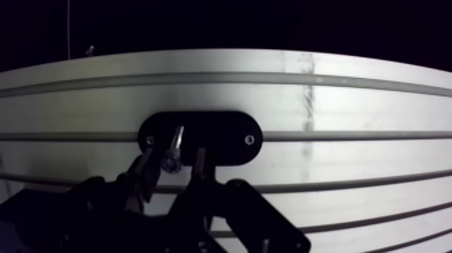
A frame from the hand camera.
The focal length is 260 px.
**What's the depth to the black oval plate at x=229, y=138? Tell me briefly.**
Somewhere near 209 mm.

